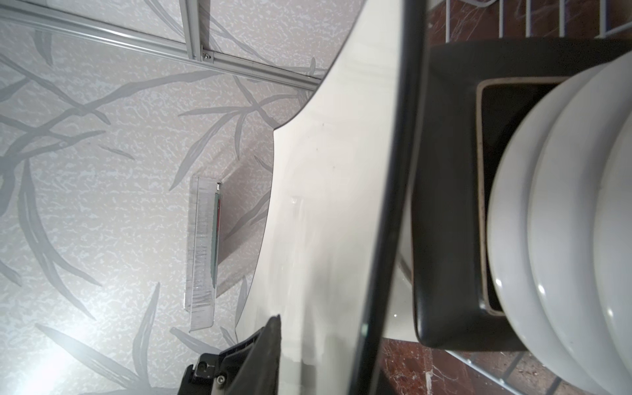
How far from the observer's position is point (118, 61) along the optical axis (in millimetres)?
541

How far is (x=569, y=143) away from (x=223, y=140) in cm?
66.9

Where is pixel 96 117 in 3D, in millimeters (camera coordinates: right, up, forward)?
(-507, 184, 533)

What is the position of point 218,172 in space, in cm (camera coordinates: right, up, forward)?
(-26.0, 7.2, 64.9)

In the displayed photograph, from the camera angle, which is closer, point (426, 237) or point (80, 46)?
point (426, 237)

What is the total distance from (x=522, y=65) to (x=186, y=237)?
0.70 meters

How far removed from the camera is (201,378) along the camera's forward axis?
0.19 meters

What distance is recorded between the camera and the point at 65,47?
502mm

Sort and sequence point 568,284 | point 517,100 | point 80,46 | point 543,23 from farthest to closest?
point 80,46 > point 543,23 > point 517,100 > point 568,284

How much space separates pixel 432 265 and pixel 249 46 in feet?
2.08

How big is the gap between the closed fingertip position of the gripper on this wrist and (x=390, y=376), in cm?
49.1

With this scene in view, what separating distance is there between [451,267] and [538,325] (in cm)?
4.9

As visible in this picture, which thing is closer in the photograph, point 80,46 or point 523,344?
point 523,344

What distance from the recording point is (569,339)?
116mm

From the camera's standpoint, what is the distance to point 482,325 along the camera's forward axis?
0.15 meters

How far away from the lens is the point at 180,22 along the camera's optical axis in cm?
49.6

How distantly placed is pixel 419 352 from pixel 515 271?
1.153 feet

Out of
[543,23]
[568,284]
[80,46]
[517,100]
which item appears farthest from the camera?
[80,46]

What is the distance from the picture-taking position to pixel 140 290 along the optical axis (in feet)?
1.94

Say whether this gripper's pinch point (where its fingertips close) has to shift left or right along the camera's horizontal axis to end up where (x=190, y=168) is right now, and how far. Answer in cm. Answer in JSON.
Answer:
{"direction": "left", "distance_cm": 32.6}

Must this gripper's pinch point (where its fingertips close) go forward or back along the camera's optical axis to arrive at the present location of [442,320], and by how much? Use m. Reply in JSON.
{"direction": "forward", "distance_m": 0.055}

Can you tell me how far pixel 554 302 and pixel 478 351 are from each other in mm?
62

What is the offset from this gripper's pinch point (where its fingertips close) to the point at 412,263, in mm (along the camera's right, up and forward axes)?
(75, 8, 62)

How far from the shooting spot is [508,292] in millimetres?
132

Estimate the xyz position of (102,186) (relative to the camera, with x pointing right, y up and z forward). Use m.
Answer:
(-0.504, 0.029, 0.546)

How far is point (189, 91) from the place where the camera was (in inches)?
23.82

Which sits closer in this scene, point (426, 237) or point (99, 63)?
point (426, 237)
